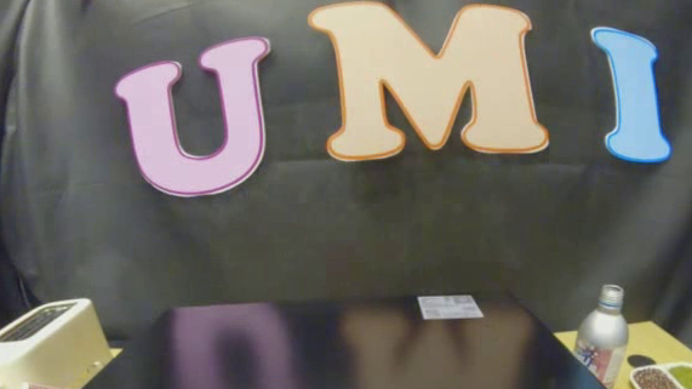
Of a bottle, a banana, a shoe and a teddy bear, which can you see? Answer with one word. Bottle
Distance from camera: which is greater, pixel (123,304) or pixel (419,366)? Out of pixel (123,304) and pixel (419,366), the one further from the camera is pixel (123,304).
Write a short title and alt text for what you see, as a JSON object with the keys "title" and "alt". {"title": "Colourful Letters on a Dark Backdrop", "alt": "Large purple, orange and blue letters on a black cloth backdrop above a glossy black surface, with a cream appliance on the left and a bottle on the right."}
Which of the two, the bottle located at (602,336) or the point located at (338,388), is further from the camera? Out of the bottle located at (602,336) and the point located at (338,388), the one further from the camera is the bottle.
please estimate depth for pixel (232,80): From the lens, pixel (232,80) is about 0.650 m away.
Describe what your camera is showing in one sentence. Big pastel letters hang on a black cloth behind a shiny black surface with a white label on it, with a cream-coloured appliance to the left and a silvery bottle beside a divided dish to the right.
